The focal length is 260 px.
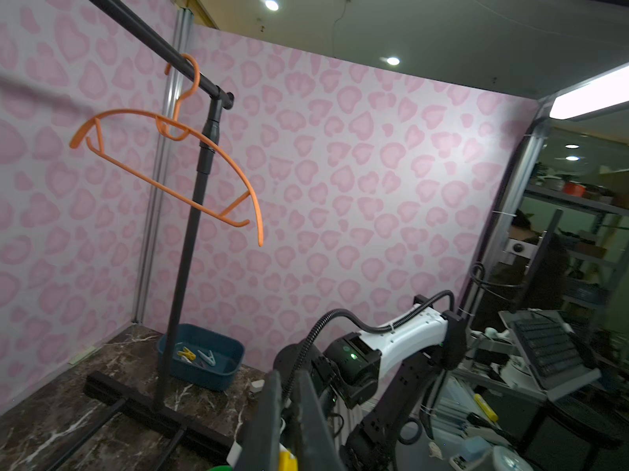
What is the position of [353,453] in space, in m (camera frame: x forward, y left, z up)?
(0.547, -0.076, -0.415)

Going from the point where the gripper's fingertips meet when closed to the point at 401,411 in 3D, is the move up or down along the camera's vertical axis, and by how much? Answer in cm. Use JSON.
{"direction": "down", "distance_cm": 27.4}

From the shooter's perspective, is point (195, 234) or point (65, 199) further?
point (65, 199)

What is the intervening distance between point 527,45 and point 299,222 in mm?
2487

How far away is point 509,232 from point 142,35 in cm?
88.7

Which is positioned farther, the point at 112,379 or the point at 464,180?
the point at 464,180

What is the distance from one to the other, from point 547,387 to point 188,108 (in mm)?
1148

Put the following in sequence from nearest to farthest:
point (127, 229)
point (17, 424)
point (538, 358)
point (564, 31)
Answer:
point (17, 424), point (538, 358), point (127, 229), point (564, 31)

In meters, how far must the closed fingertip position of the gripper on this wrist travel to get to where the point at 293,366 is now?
0.297

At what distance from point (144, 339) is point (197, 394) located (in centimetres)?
27.0

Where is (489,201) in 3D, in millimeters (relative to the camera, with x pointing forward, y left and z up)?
(781, -475, 87)

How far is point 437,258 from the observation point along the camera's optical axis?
32.22 inches

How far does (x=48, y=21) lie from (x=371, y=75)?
71.6cm

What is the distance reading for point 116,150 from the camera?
2.098ft

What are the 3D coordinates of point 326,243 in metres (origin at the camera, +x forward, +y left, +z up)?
(0.834, -0.032, -0.024)

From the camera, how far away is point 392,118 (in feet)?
2.509

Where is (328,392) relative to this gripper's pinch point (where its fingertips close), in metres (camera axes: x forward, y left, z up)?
(0.304, -0.029, -0.170)

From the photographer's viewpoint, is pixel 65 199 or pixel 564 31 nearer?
pixel 65 199

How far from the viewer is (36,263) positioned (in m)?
0.507

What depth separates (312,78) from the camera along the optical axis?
0.757 meters

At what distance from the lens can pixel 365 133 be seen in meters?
0.775

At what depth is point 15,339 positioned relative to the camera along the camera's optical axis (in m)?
0.498

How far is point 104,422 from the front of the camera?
512 mm

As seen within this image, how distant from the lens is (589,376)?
2.530 feet

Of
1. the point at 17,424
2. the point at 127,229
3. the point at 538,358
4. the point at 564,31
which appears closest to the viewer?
the point at 17,424

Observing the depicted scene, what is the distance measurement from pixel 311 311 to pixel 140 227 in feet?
2.020

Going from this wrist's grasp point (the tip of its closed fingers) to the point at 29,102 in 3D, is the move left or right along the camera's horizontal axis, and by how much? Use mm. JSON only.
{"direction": "left", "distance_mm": 514}
